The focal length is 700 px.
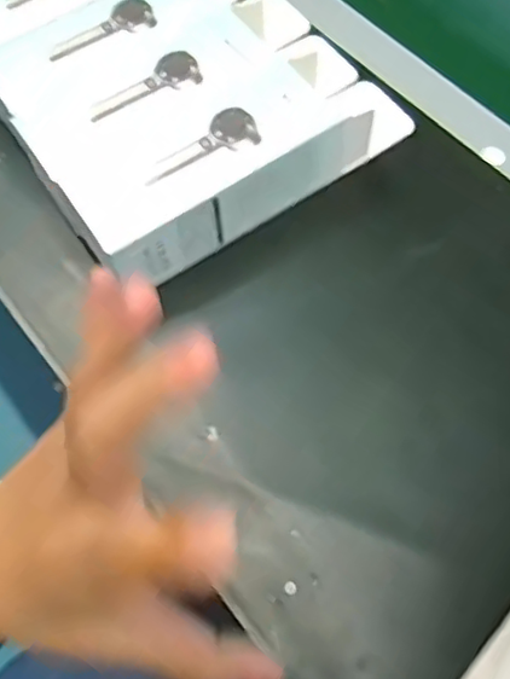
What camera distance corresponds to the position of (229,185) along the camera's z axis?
397mm

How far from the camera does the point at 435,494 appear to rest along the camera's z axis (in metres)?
0.382

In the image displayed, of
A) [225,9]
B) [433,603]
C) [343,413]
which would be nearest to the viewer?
[433,603]

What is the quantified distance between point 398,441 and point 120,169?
220 mm

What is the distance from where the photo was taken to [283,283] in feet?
1.436

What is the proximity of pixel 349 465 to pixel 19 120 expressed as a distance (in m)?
0.280

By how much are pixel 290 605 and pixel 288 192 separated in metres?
0.237

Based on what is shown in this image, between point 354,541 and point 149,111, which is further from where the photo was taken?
point 149,111

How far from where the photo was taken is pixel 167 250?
0.407 metres

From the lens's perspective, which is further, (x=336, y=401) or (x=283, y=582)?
(x=336, y=401)

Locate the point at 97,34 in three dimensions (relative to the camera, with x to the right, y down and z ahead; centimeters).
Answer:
(-10.3, -19.9, 44.4)

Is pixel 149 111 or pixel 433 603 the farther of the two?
pixel 149 111

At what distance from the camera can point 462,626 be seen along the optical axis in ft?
1.143

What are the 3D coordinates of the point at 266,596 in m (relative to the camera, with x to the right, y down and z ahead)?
(0.006, 0.125, 0.358)

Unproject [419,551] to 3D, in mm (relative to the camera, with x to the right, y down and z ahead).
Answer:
(84, 107, 368)

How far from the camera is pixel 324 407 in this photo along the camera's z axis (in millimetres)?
407

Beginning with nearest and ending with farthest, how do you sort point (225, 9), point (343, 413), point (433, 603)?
1. point (433, 603)
2. point (343, 413)
3. point (225, 9)

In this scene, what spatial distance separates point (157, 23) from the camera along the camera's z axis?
44.9 cm

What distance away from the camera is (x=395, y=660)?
0.345m

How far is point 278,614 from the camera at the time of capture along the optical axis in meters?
0.358

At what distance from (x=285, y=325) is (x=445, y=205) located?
0.475 ft

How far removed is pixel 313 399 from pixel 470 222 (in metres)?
0.168

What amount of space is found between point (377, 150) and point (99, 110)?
0.608 ft
